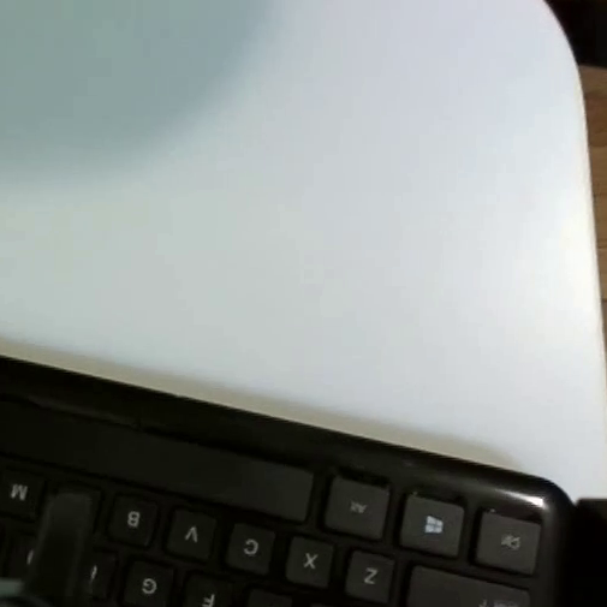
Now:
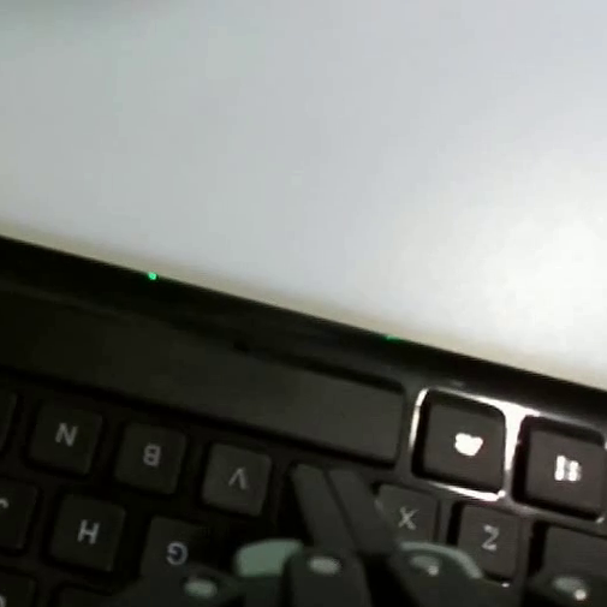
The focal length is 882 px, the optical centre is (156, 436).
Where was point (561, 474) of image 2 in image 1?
[429, 528]
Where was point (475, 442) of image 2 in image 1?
[365, 506]
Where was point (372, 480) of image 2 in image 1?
[287, 533]
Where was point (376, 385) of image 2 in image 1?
[296, 465]
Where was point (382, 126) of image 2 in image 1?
[316, 258]
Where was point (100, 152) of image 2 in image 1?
[105, 290]
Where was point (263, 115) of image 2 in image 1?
[225, 255]
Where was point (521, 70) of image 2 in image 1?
[428, 204]
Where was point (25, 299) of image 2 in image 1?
[49, 411]
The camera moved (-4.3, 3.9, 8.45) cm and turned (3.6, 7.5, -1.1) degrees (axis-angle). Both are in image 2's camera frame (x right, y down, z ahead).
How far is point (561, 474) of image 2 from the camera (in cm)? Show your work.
Match in image 1: (429, 528)
Lens distortion: small
Without the rotation = (429, 528) rotated by (-3.6, -7.5, 1.1) degrees = (306, 585)
Shift in x = 306 - 561 = -255 px
Pixels from centre = 306 - 156 = 150 px
Depth = (focal length * move right - pixels from centre * move ahead) / shift = (882 * (-4.3) - 150 * 8.45) / (-255) = (-3792.6 - 1267.5) / (-255) = -5060.1 / (-255) = 19.8 cm
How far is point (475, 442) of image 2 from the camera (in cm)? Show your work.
Match in image 1: (365, 506)
Lens distortion: small
Without the rotation = (365, 506) rotated by (-3.6, -7.5, 1.1) degrees = (245, 563)
Shift in x = 245 - 475 = -230 px
Pixels from centre = 245 - 156 = 89 px
Depth = (focal length * move right - pixels from centre * move ahead) / shift = (882 * (-4.3) - 89 * 8.45) / (-230) = (-3792.6 - 752.05) / (-230) = -4544.65 / (-230) = 19.8 cm
